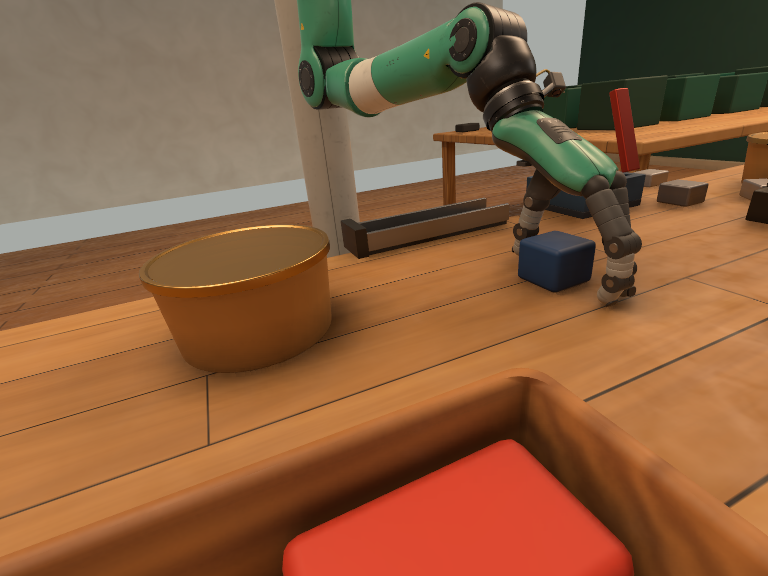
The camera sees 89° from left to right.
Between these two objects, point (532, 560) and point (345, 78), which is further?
point (345, 78)

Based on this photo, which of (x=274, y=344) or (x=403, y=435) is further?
(x=274, y=344)

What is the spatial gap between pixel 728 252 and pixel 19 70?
681.3 cm

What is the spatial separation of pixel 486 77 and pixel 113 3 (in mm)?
6405

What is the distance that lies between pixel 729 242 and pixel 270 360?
598 millimetres

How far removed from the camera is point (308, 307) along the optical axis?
359 mm

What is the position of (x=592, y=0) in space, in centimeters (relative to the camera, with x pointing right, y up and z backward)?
(274.3, 378.2, -515.9)

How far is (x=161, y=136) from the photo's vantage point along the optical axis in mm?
5437

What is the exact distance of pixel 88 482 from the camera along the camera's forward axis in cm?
25.4

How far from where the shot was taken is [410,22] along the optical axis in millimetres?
6203

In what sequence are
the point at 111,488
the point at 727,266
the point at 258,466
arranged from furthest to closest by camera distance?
the point at 727,266 → the point at 111,488 → the point at 258,466

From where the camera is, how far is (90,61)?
4875mm

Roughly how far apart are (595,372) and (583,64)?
663.4 centimetres

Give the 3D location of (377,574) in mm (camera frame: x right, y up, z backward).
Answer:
(-2, -94, -129)

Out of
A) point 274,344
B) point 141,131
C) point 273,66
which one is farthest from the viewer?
point 273,66

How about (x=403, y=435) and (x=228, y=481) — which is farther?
(x=403, y=435)

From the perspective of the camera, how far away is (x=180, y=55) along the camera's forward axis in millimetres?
5206

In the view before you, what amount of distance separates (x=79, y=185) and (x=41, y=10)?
78.01 inches

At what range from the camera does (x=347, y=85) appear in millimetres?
631

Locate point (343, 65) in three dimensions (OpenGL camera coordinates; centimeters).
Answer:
(-6.6, 36.3, -64.0)

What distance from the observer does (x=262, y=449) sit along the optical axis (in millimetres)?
266

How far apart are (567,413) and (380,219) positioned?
0.51m

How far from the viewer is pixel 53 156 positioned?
5.05m
